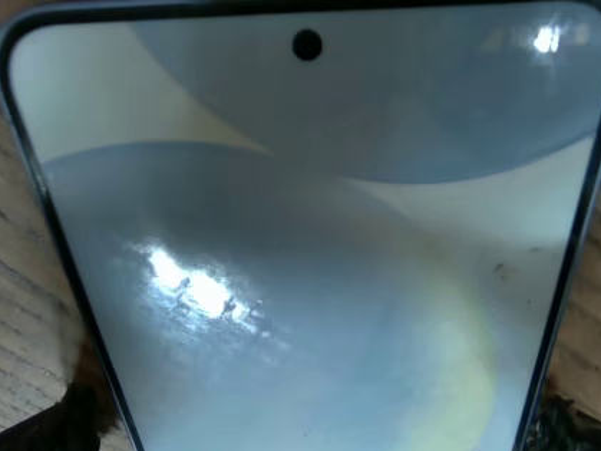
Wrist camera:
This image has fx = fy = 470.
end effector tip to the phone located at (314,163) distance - 56 mm
